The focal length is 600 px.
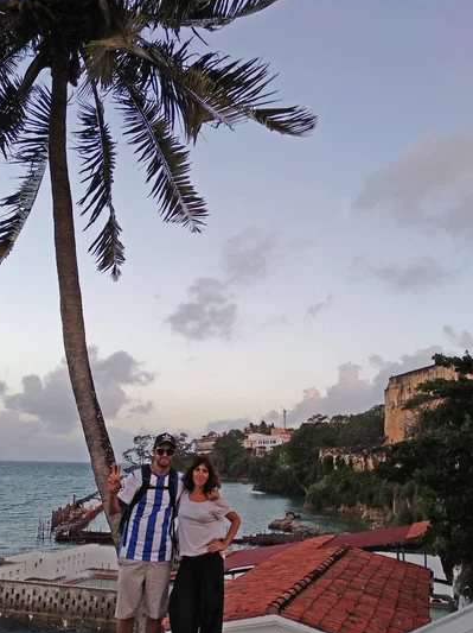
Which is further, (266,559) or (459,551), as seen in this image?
(266,559)

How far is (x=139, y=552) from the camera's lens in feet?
13.0

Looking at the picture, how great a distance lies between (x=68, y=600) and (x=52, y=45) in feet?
79.4

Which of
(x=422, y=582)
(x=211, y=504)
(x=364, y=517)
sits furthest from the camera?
(x=364, y=517)

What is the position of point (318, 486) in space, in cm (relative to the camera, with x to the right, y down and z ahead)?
(901, 1867, 6499)

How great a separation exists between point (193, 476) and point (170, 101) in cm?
490

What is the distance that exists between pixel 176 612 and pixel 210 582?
0.93 ft

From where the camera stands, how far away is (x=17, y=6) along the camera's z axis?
626 cm

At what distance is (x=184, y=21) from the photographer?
670 centimetres

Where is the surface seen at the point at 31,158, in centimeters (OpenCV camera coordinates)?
(-273, -210, 802)

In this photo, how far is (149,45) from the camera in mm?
6802

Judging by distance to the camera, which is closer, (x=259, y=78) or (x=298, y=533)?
(x=259, y=78)

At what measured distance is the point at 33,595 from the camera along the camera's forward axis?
2598cm

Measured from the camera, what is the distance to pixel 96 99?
7.91 metres

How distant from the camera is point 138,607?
4.02 metres

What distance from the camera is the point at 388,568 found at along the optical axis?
10283 millimetres

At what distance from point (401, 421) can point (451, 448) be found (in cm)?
4901

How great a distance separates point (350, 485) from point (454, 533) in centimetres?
5668

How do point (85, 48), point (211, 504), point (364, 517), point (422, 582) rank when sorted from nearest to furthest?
point (211, 504) < point (85, 48) < point (422, 582) < point (364, 517)

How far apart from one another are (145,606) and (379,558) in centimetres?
825

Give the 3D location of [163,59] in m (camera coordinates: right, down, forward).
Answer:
(-0.82, -2.87, 6.75)

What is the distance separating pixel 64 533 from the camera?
2090 inches

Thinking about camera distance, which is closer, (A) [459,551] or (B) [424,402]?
(A) [459,551]
